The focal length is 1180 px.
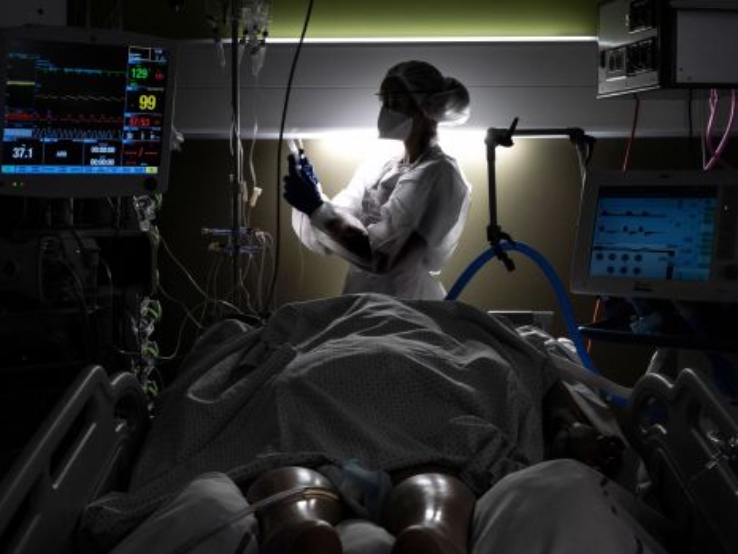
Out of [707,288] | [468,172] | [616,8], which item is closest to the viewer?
[707,288]

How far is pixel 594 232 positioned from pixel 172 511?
167cm

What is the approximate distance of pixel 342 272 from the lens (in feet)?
13.7

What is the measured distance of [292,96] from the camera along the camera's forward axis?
4.05 m

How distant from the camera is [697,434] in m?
2.00

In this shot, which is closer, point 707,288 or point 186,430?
point 186,430

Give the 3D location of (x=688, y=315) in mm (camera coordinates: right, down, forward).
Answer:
(777, 93, 2850)

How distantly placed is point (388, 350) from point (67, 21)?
1598 millimetres

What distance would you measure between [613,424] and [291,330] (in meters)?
0.69

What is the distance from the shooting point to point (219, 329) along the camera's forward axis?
2581 mm

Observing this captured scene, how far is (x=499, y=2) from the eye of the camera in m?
4.08

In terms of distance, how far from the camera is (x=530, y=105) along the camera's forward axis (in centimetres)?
399

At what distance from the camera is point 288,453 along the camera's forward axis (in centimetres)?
204

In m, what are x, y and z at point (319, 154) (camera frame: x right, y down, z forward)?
(-0.17, -0.43, 4.18)

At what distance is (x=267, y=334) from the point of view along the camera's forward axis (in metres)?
2.46

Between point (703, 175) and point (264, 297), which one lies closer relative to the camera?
point (703, 175)

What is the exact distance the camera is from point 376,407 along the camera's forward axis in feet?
7.04

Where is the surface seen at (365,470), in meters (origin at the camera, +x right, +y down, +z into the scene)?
(-0.01, 0.33, 1.99)

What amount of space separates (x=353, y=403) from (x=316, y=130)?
2.09 metres

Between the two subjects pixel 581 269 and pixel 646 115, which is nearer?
pixel 581 269

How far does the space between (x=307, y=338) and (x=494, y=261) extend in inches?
73.0

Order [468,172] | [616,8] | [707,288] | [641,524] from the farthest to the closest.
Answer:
[468,172] > [616,8] > [707,288] > [641,524]

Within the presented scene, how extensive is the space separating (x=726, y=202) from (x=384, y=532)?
1.49 meters
